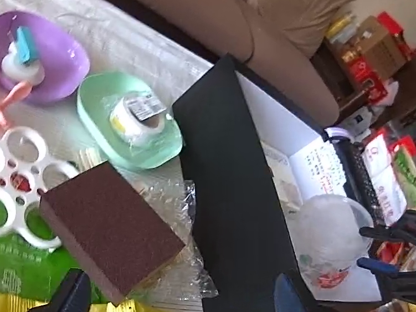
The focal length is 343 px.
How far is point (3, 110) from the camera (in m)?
0.284
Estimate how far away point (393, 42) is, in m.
1.770
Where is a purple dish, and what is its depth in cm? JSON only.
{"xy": [60, 58], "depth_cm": 35.9}
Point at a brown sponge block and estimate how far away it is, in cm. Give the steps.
Location: (111, 237)
Opposite edges: (69, 179), (151, 278)
Size in the image = sqrt((151 - 69)**2 + (278 - 179)**2) = 129 px
Actual size ~ 9.4 cm
Distance = focal length * actual size / size in the image = 343 * 9.4 / 129 = 25.0 cm
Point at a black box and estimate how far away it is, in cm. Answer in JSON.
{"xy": [235, 206], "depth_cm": 33.4}
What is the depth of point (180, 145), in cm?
40.7
